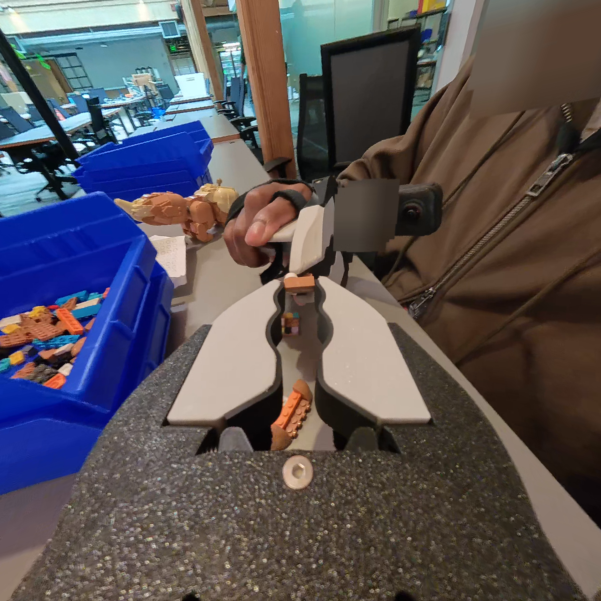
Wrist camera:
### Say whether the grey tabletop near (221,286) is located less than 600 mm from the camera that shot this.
yep

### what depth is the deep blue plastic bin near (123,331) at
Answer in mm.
roughly 193 mm

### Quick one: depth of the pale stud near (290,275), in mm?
roughly 139 mm

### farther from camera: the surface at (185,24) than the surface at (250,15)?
yep

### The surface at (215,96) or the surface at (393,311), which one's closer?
the surface at (393,311)

